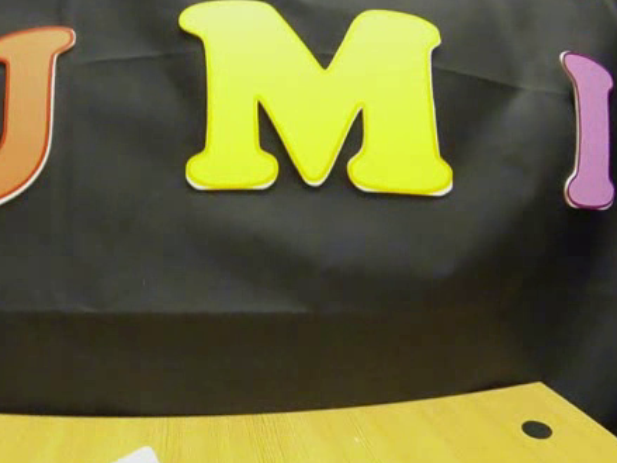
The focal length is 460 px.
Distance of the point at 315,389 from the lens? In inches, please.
22.7 in

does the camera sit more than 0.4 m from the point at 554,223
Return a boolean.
true

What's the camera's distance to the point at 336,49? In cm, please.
56.5 cm

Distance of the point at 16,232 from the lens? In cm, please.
46.8 cm

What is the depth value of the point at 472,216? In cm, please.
60.2 cm

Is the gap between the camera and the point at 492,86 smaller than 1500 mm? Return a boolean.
true

